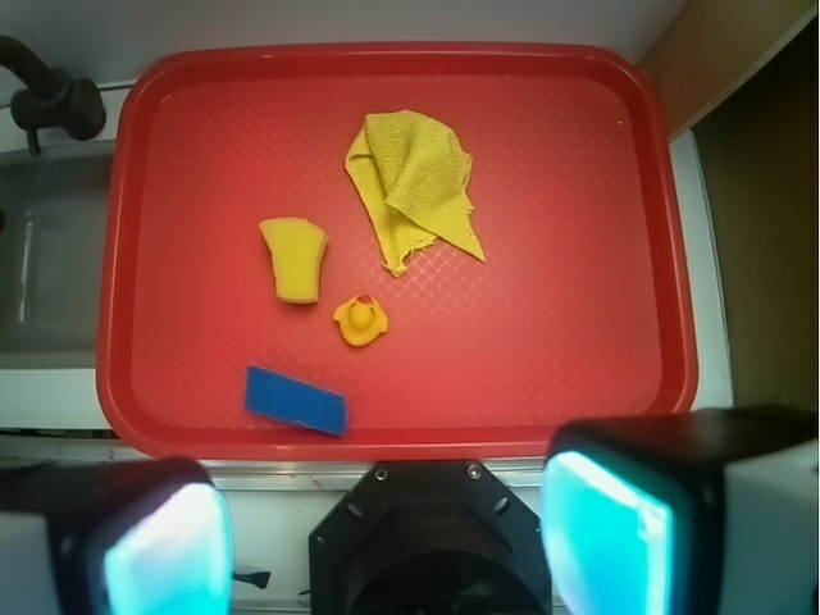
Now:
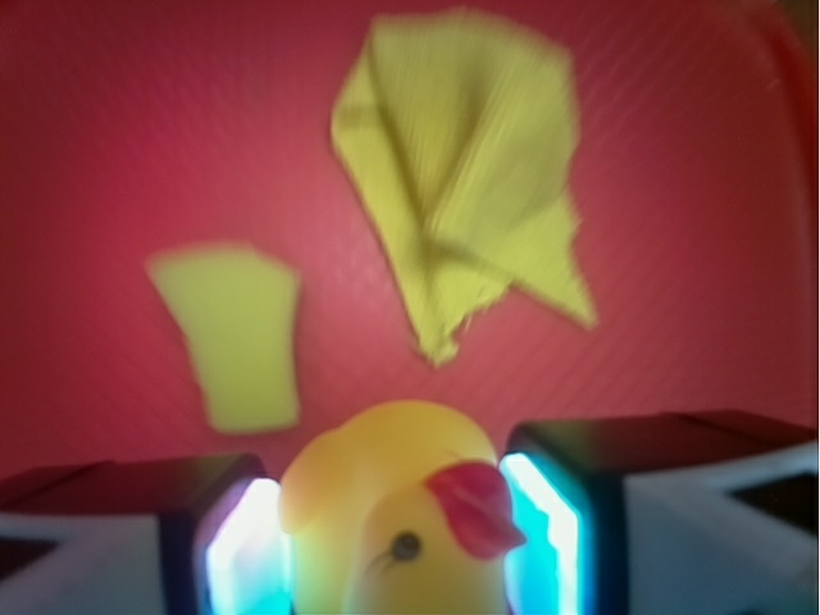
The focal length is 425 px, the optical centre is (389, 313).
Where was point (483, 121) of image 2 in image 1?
[408, 154]
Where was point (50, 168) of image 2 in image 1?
[208, 181]
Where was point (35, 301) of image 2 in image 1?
[198, 244]
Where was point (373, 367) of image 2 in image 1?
[364, 278]
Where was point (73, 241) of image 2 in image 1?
[219, 216]
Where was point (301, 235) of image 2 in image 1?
[330, 213]
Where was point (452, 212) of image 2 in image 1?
[396, 194]
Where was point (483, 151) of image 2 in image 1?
[408, 167]
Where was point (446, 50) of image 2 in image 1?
[395, 125]
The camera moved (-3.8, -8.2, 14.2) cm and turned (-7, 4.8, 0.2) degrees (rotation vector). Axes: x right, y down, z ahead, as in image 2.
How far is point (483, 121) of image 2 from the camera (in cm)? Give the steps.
Match in image 1: (408, 154)
Lens distortion: small
Corrected for the turn = (408, 154) rotated by (7, -4.8, -0.2) degrees = (372, 92)
Shift in x = 372 - 483 = -111 px
Pixels from centre = 372 - 389 = -17 px
Depth = (focal length * move right - pixels from centre * move ahead) / shift = (425 * (-3.8) - (-17) * 14.2) / (-111) = (-1615 - (-241.4)) / (-111) = -1373.6 / (-111) = 12.4 cm
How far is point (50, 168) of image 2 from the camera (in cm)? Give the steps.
Match in image 1: (208, 181)
Lens distortion: too large to triangulate
Estimated depth: about 14.4 cm
